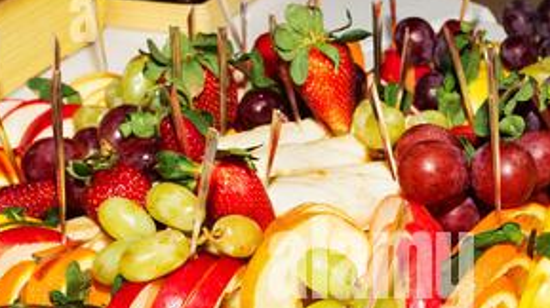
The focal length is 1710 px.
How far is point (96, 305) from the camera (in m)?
0.944
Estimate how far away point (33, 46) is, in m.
1.279
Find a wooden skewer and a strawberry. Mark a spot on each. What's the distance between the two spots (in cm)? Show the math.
Wooden skewer: at (58, 135), depth ≈ 97.7 cm
Strawberry: at (318, 65), depth ≈ 105.2 cm
Difference across the image ≈ 15.5 cm
Depth difference = 105.2 - 97.7 = 7.5 cm
Straight-line distance = √(difference across the image² + depth difference²) = √(15.5² + 7.5²) = 17.2 cm
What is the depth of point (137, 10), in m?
1.353
